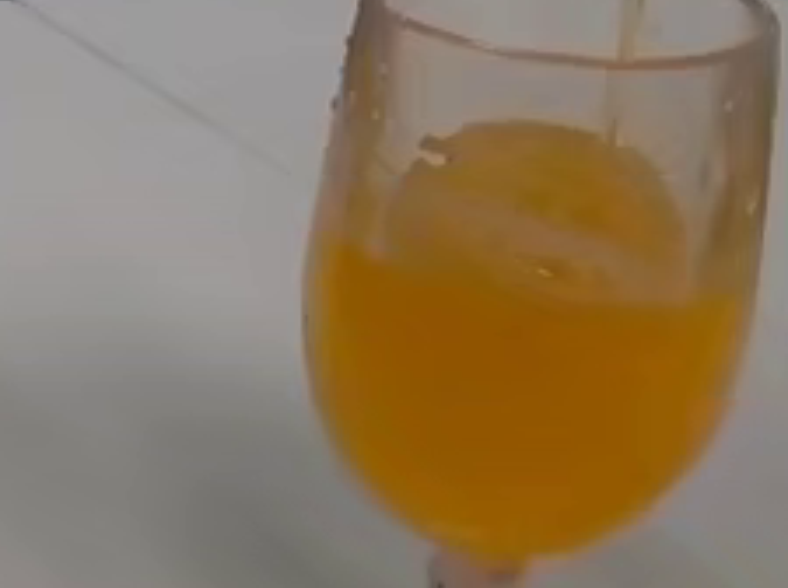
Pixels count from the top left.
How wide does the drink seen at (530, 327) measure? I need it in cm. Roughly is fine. 7 centimetres
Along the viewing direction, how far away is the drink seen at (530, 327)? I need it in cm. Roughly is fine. 19 centimetres
